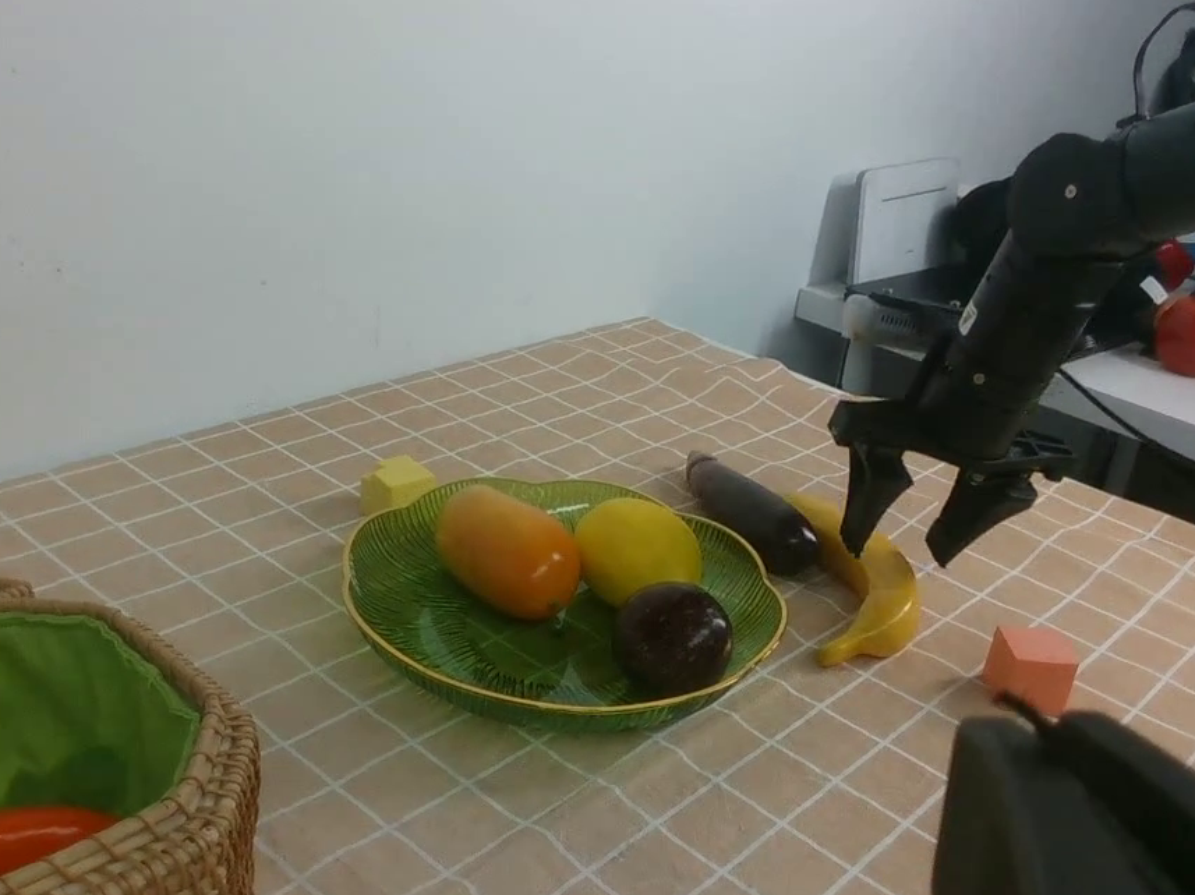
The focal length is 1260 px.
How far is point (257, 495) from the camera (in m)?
0.851
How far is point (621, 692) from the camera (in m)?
0.663
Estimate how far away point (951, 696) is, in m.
0.712
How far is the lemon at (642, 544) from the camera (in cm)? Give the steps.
Real size: about 6.5 cm
Edges: (582, 562), (692, 531)
Apparent size = sqrt((692 - 582)^2 + (562 - 531)^2) = 114 px
Distance from the camera = focal length * real size / apparent size = 1260 * 6.5 / 114 = 71.8 cm
